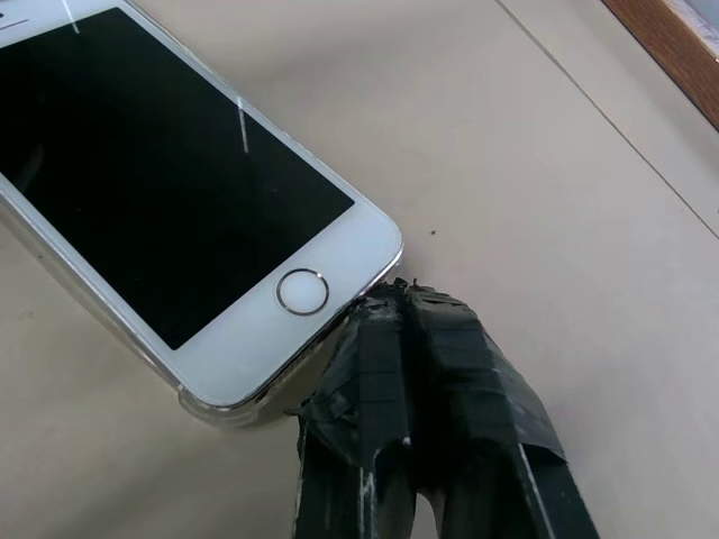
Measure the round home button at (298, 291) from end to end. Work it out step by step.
Actual span: about 1.1 cm
Opposite edges: (276, 291), (328, 291)
Apparent span = 328 - 276 = 52 px
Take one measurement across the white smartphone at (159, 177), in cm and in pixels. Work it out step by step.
Actual span: about 6.1 cm
Opposite edges: (71, 285), (232, 91)
Apparent span = sqrt((232 - 71)^2 + (285 - 91)^2) = 252 px
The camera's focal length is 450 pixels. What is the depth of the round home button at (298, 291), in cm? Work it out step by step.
Depth = focal length * actual span / apparent span = 450 * 1.1 / 52 = 9.5 cm
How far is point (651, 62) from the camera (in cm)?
19.6
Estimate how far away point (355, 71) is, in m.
0.141
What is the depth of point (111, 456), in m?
0.084
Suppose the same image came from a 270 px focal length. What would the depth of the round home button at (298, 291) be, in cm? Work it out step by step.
Depth = focal length * actual span / apparent span = 270 * 1.1 / 52 = 5.7 cm
